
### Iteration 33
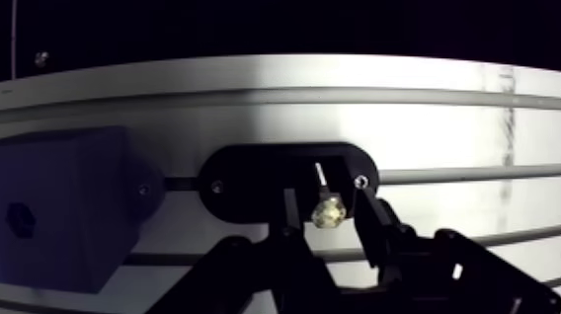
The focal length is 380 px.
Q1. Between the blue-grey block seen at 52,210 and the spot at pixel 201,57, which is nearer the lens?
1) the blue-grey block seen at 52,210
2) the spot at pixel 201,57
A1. 1) the blue-grey block seen at 52,210

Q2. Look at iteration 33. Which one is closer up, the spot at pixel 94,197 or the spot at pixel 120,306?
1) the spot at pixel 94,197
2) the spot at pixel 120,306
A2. 1) the spot at pixel 94,197

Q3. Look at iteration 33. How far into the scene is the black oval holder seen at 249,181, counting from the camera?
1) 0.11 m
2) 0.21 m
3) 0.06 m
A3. 2) 0.21 m


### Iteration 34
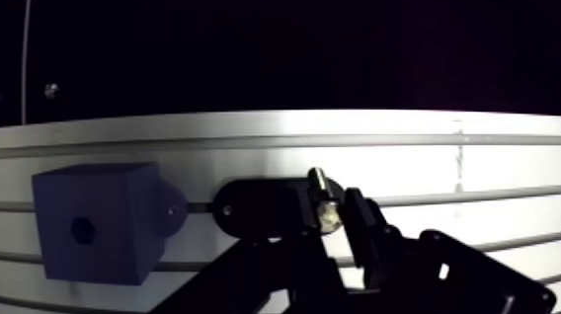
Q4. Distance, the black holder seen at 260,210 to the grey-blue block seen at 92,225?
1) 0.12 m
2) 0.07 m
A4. 1) 0.12 m

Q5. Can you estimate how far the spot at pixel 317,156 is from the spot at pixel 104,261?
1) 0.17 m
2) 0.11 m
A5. 1) 0.17 m


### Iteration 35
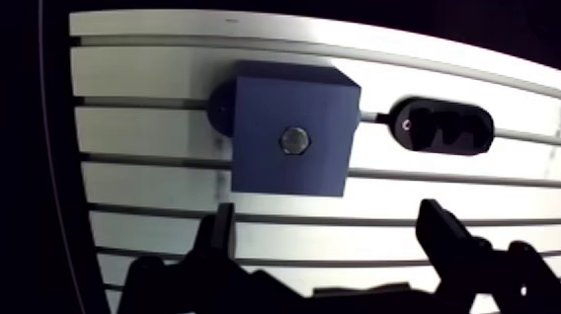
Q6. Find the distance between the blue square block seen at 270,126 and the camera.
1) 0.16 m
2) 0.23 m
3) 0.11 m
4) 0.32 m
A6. 2) 0.23 m

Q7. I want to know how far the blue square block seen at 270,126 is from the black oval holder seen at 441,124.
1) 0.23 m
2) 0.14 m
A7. 2) 0.14 m


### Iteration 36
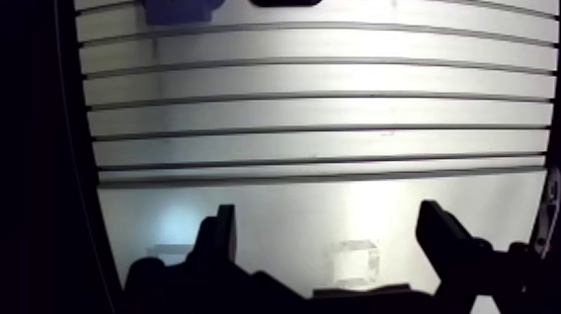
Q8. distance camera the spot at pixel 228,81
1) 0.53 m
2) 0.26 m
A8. 1) 0.53 m

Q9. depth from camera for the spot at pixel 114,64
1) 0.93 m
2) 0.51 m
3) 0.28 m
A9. 2) 0.51 m

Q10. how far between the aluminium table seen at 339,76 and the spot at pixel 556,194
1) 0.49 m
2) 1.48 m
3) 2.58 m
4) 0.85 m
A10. 1) 0.49 m

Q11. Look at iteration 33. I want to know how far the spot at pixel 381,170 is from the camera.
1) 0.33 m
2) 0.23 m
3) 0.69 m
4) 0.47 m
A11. 2) 0.23 m

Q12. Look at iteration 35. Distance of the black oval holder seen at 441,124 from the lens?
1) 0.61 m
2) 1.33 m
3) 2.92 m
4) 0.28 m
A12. 4) 0.28 m

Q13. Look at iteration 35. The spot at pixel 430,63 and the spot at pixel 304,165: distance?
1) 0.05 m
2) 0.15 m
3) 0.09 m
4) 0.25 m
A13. 2) 0.15 m

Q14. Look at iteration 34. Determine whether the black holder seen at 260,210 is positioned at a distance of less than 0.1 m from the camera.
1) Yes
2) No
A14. 2) No

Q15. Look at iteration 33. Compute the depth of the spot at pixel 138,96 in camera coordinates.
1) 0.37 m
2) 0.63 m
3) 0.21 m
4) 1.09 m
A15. 3) 0.21 m

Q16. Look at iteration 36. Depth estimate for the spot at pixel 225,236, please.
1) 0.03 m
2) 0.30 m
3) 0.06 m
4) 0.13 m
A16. 4) 0.13 m

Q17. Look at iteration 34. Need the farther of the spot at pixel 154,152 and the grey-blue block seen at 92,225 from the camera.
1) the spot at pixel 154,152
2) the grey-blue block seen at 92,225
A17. 1) the spot at pixel 154,152

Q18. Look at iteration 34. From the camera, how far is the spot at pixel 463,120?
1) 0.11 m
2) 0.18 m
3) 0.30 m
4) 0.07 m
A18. 3) 0.30 m

